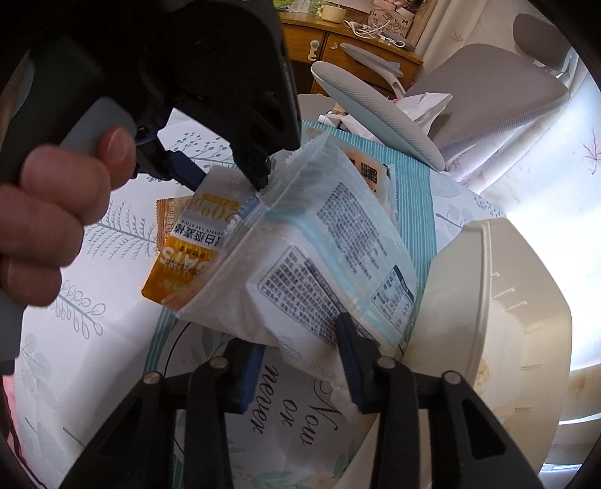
closest between the spot at pixel 411,231 and the spot at pixel 138,164: The spot at pixel 138,164
the spot at pixel 472,248 camera distance: 13.6 cm
depth order the spot at pixel 229,186 vs the spot at pixel 394,136 - farther: The spot at pixel 394,136
the spot at pixel 224,229 depth: 14.6 cm
3D distance between the spot at pixel 229,186 and the spot at pixel 394,136: 22.8 cm
